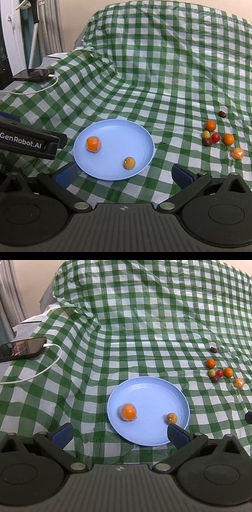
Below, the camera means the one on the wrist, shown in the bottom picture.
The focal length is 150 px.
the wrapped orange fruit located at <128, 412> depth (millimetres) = 311
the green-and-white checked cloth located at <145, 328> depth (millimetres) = 584
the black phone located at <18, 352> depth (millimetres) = 256
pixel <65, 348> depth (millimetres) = 372
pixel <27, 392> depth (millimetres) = 219
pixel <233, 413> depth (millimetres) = 323
